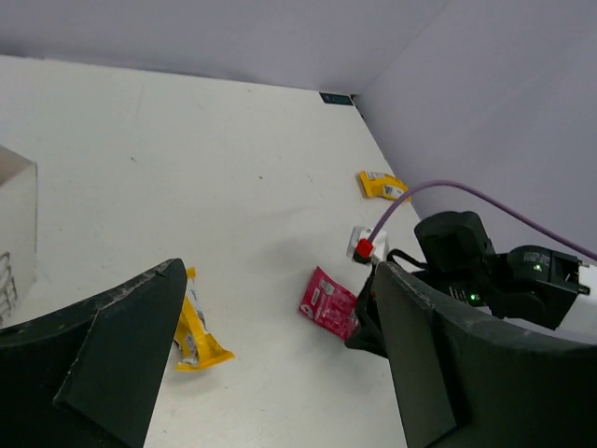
The red pouch seen at x=328, y=300 appears at a camera distance of 0.567 m.
